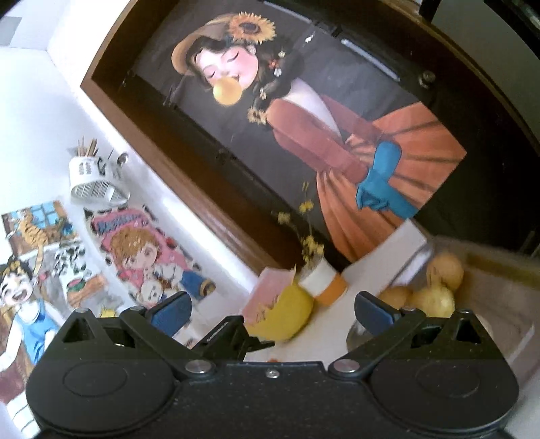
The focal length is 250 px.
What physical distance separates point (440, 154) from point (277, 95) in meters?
0.605

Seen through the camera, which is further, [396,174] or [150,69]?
[150,69]

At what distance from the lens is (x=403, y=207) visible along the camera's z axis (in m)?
0.770

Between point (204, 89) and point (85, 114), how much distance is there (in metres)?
0.579

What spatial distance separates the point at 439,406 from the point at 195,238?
81.0 cm

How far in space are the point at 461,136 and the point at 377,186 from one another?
1.229 feet

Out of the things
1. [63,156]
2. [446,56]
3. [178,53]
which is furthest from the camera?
[178,53]

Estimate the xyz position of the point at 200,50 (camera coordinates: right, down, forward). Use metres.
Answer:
(-0.309, -0.782, 0.842)

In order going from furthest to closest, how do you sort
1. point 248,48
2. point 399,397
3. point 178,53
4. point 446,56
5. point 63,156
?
point 178,53, point 248,48, point 63,156, point 446,56, point 399,397

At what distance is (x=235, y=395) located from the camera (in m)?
0.046

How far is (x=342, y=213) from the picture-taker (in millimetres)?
844

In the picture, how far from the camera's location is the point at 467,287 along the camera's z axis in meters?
0.198

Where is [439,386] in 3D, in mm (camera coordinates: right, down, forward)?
(39, 36, 41)

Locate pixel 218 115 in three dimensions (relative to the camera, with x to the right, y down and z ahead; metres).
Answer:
(-0.212, -0.459, 0.895)

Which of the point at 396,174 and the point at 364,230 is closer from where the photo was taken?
the point at 396,174

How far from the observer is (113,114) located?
0.800 meters

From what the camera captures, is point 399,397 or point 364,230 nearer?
point 399,397

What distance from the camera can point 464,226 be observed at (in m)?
0.709

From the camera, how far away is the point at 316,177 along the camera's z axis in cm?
84.1

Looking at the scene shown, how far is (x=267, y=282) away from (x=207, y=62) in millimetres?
898

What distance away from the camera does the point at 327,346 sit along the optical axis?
1.314 ft

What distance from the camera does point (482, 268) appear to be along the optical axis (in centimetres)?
18.9

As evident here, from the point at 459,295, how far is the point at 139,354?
0.895 ft
